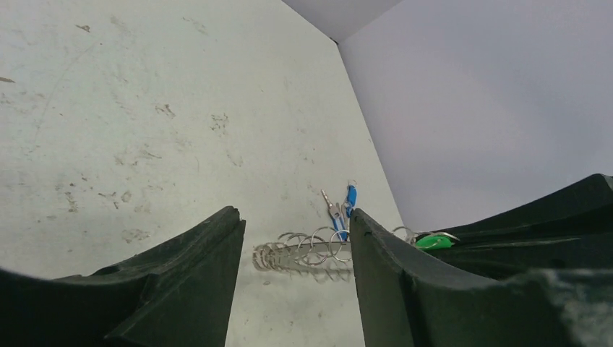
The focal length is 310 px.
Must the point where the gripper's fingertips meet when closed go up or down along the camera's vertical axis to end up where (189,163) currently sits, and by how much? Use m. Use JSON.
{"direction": "up", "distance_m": 0.031}

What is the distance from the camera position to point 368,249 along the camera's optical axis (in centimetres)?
10.1

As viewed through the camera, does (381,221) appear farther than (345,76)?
No

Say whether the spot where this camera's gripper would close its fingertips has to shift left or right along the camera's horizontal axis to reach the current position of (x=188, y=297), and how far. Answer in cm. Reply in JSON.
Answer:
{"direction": "left", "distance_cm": 2.6}

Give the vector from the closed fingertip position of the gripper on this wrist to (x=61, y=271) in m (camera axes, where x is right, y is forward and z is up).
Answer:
(-0.153, 0.051, -0.044)

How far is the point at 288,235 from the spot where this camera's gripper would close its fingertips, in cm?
25.5

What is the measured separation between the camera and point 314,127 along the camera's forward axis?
570 millimetres

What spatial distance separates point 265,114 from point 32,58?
26.9 centimetres

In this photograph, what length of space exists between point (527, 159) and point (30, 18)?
82.5 centimetres

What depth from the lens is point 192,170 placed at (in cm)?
31.5

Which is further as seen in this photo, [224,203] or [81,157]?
[224,203]

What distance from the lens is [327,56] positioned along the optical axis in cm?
78.0

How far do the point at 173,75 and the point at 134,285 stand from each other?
33.2cm

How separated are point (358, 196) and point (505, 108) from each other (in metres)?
0.408

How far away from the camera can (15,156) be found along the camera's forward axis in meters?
0.203

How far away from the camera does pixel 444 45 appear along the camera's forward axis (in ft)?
2.539

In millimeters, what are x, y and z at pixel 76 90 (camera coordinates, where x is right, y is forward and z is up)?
(-185, 250, 70)

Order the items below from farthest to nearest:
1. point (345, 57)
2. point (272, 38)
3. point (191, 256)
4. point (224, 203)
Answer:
1. point (345, 57)
2. point (272, 38)
3. point (224, 203)
4. point (191, 256)

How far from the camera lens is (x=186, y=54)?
0.372 m

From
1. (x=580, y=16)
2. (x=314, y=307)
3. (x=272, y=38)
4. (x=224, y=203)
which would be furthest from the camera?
(x=580, y=16)

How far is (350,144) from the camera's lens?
2.238ft

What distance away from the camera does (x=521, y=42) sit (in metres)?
0.684

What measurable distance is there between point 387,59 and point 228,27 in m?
0.528

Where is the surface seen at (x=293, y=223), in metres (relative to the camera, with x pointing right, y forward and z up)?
(-0.015, 0.414, -0.060)

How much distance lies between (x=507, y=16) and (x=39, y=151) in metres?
0.878

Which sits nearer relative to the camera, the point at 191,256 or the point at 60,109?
the point at 191,256

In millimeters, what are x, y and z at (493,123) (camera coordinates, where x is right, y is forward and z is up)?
(432, 711, 124)
